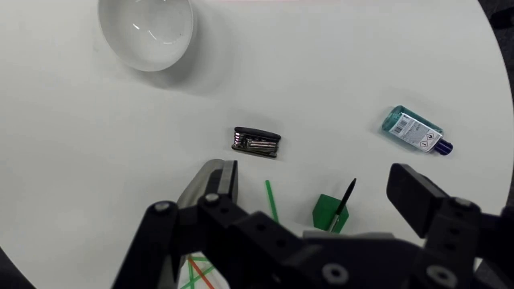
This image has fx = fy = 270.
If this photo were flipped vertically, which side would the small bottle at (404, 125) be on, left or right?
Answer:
right
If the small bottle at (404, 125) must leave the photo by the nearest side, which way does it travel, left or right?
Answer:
right
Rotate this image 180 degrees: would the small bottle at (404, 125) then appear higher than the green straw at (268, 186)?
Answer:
no
